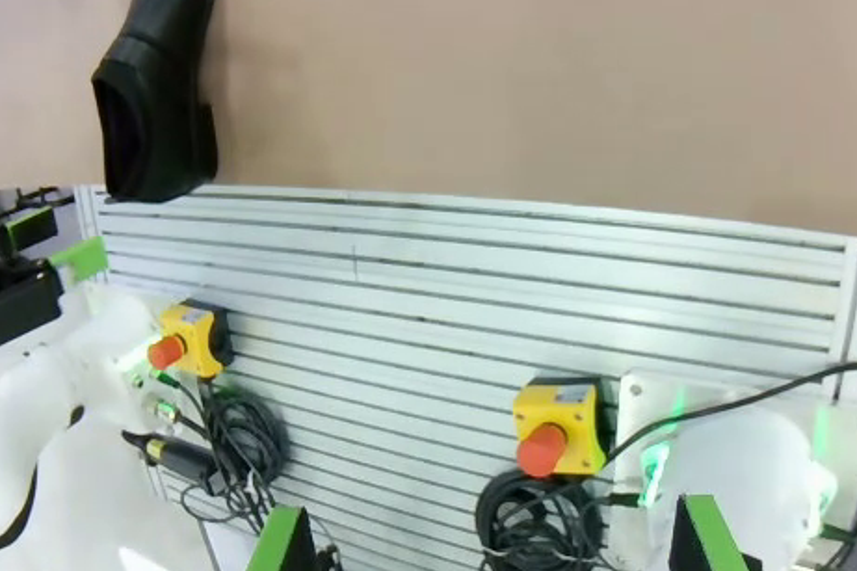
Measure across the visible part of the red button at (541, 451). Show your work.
Real size ≈ 4.9 cm
Edges: (523, 470), (563, 430)
Size in pixels = sqrt((563 - 523)^2 + (470 - 430)^2) = 57 px
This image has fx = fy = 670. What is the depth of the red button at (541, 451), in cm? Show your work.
Depth = focal length * real size / size in pixels = 670 * 4.9 / 57 = 57.6 cm
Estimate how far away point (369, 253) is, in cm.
69.1
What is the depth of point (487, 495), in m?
0.714
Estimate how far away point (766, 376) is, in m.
0.556
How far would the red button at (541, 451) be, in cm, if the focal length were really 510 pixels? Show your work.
Depth = focal length * real size / size in pixels = 510 * 4.9 / 57 = 43.8 cm
